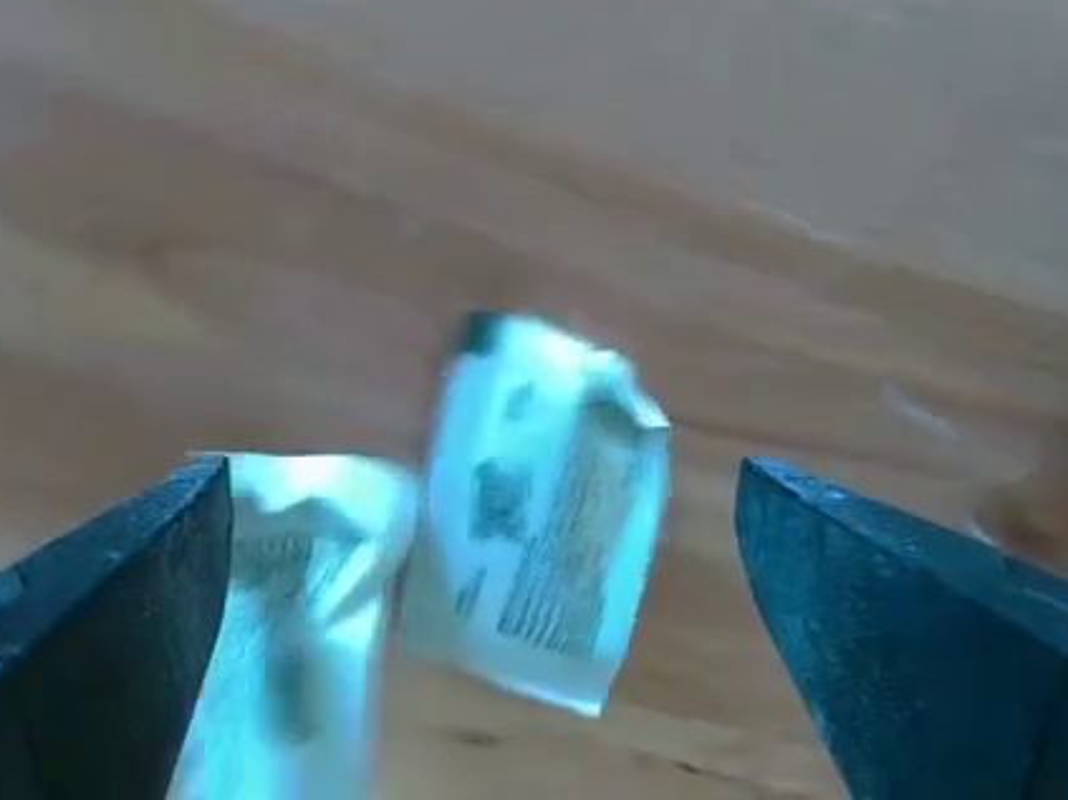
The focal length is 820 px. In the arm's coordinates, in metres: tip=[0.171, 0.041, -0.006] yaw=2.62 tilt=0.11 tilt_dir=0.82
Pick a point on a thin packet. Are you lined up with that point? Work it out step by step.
Thin packet: at (549, 455)
Spot straight below the gripper: (496, 453)
Gap right in the image ≈ 0.008 m
Gap up in the image ≈ -0.001 m
Image right, in the arm's axes = (cos(yaw), sin(yaw)) = (cos(2.62), sin(2.62)) = (-0.867, 0.498)
Image up, in the arm's axes = (-sin(yaw), cos(yaw)) = (-0.498, -0.867)
Move = gap right · image right + gap up · image up = 0.008 · (-0.867, 0.498) + (-0.001) · (-0.498, -0.867) = (-0.006, 0.005) m
New position = tip + move = (0.171, 0.041) + (-0.006, 0.005) = (0.165, 0.046) m
Length of the move = √((-0.006)² + 0.005²) = 0.008 m
Lined up (within 0.02 m)? 0.008 < 0.02, so yes
